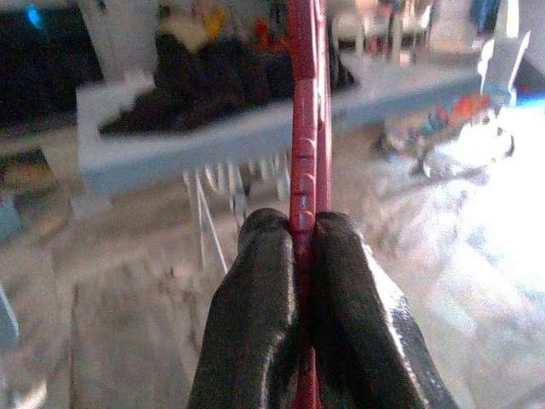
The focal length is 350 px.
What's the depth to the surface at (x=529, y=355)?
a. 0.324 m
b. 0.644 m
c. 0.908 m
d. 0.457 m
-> c. 0.908 m
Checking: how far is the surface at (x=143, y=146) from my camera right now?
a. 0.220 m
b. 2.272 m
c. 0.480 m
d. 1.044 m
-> c. 0.480 m
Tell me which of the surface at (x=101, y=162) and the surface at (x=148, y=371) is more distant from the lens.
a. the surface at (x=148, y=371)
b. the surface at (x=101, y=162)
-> a. the surface at (x=148, y=371)
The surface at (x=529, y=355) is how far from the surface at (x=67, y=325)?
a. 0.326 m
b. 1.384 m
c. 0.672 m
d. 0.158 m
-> b. 1.384 m
